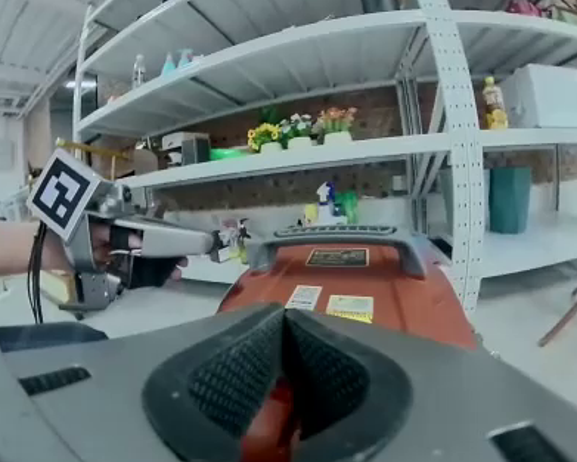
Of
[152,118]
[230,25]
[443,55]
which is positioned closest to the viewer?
[443,55]

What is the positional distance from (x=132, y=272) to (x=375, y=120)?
1.337 m

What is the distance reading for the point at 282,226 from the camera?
1432mm

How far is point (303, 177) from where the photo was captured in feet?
4.414

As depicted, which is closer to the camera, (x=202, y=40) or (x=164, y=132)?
(x=202, y=40)

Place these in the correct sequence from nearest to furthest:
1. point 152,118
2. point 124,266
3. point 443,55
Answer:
point 124,266, point 443,55, point 152,118

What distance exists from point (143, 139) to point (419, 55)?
199.0 centimetres

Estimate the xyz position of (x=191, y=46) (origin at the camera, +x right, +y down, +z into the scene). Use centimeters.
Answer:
(-61.6, -112.9, 104.5)

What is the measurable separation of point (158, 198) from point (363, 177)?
63.74 inches

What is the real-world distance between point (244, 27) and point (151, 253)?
4.616 ft

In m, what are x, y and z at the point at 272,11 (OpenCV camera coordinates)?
(-0.086, -1.147, 0.845)

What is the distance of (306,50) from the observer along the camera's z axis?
0.702m

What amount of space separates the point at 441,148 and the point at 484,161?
0.835 meters

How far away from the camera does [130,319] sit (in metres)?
0.896

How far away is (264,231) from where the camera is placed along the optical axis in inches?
58.10

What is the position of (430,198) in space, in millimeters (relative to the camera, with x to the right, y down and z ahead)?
(791, -163, 1119)

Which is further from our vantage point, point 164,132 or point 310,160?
point 164,132

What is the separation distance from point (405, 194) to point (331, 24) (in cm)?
96.5

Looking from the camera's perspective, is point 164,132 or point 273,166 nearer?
point 273,166

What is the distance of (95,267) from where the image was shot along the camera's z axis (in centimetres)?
18.3

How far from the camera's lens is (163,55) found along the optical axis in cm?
106.3

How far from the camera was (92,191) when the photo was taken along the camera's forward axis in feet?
0.564

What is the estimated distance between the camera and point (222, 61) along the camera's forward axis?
664 mm
